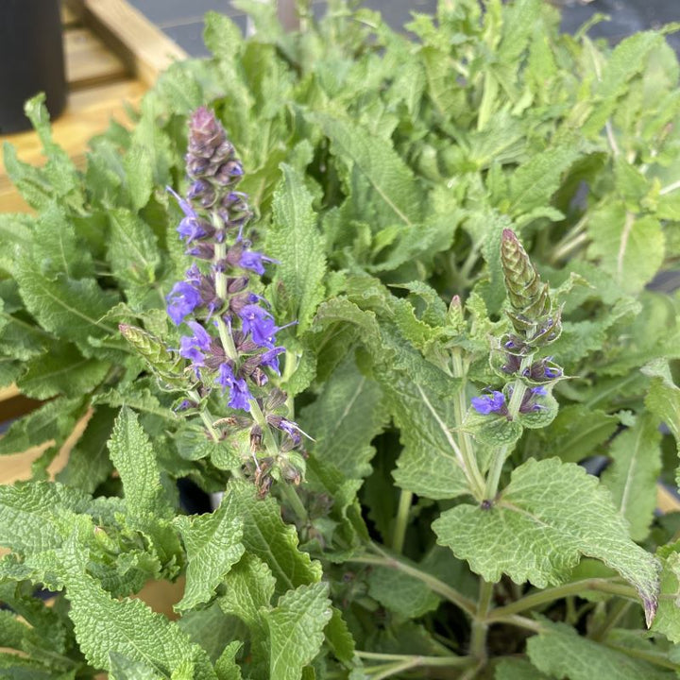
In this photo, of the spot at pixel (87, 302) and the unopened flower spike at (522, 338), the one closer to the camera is the unopened flower spike at (522, 338).
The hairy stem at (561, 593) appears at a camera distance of 39.5 cm.
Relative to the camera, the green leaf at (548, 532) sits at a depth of 35.8 cm.
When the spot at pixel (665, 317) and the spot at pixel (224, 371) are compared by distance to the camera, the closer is the spot at pixel (224, 371).
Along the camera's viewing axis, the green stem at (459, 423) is 37.9 cm out.
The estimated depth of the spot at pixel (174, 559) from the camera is 35.7 cm.
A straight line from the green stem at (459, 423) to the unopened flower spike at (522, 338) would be 7.1 cm long.
